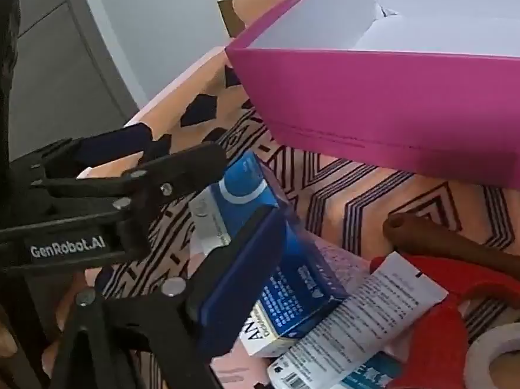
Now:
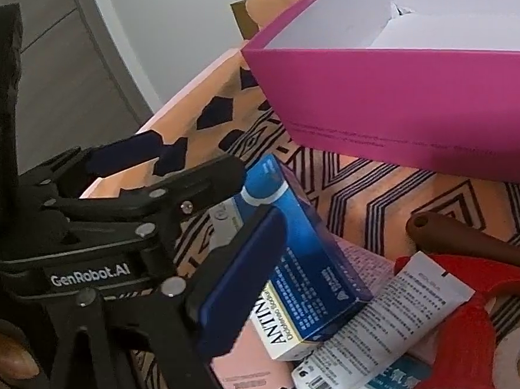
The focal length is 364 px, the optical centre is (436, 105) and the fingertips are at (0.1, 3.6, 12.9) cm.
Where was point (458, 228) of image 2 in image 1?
[435, 230]
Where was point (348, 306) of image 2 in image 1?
[323, 304]
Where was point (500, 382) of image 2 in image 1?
[472, 382]
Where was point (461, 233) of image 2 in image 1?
[437, 234]
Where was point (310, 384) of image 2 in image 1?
[285, 380]
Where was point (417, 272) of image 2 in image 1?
[392, 272]
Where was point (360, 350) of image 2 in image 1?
[334, 348]
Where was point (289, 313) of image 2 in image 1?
[266, 310]
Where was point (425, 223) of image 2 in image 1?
[401, 224]
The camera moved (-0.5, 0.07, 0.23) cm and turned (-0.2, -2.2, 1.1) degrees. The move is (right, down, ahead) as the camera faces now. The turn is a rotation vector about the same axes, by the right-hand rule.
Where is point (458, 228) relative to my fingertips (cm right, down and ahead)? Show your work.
Match in image 1: (435, 230)
Lens distortion: small
Without the rotation = (435, 230) rotated by (0.2, 2.2, -1.1) degrees = (451, 229)
Disparity in x = 451 - 458 = -7 px, too small to triangulate
Estimated depth: about 20.3 cm
Right of the camera: about 1.3 cm
Down from the camera: about 7.2 cm
From the fingertips = (right, down, depth) - fingertips = (1.3, 7.2, 20.3) - (0.1, 3.6, 12.9) = (1.2, 3.6, 7.4) cm
Between the fingers? no
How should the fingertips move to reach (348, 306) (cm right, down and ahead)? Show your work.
Match in image 1: (323, 304)
Lens distortion: too large to triangulate
Estimated depth: about 14.4 cm
Right of the camera: about -4.0 cm
Down from the camera: about 9.2 cm
From the fingertips = (right, down, depth) - fingertips = (-4.0, 9.2, 14.4) - (0.1, 3.6, 12.9) = (-4.1, 5.6, 1.5) cm
Between the fingers? no
